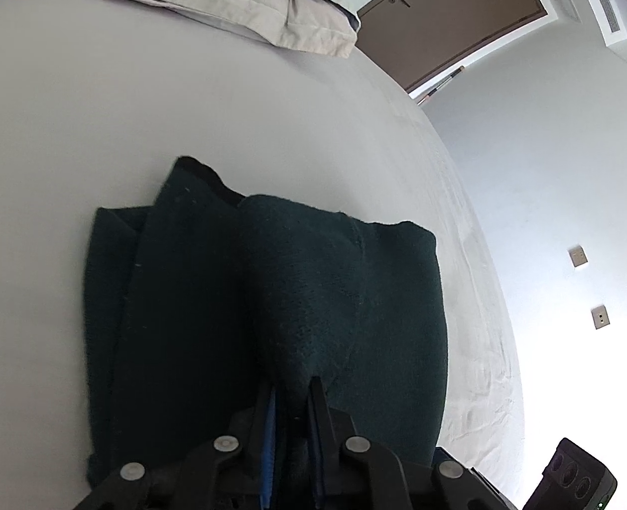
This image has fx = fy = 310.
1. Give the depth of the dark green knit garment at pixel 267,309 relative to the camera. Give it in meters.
0.123
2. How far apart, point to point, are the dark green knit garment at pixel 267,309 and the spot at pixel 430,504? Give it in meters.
0.094
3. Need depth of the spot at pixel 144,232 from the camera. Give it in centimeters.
14.9
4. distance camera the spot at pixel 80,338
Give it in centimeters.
11.6
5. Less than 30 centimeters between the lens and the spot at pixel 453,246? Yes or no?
no
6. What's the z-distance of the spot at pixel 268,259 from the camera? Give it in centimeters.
13.4
